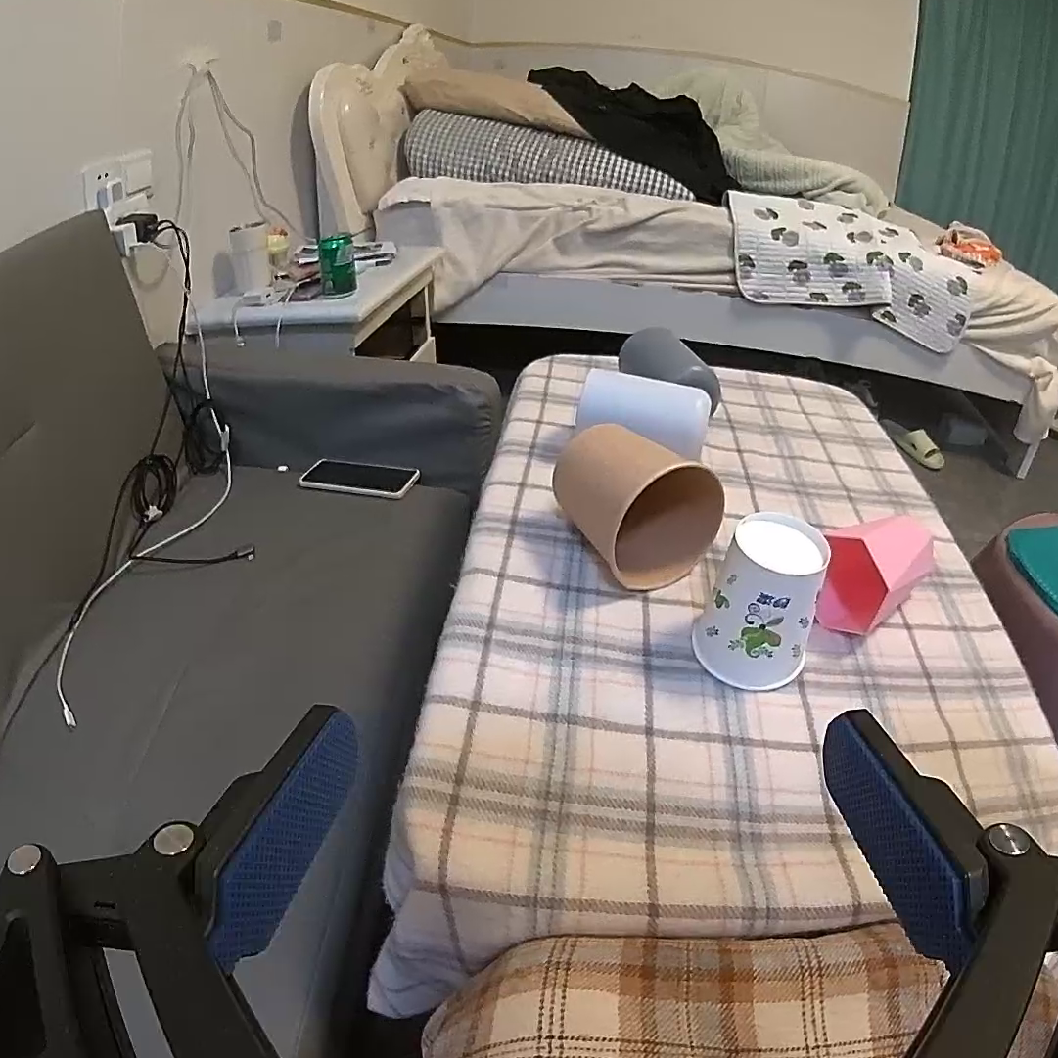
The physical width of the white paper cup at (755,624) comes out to 5.6cm.
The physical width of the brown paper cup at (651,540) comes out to 7.6cm.
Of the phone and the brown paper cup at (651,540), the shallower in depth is the brown paper cup.
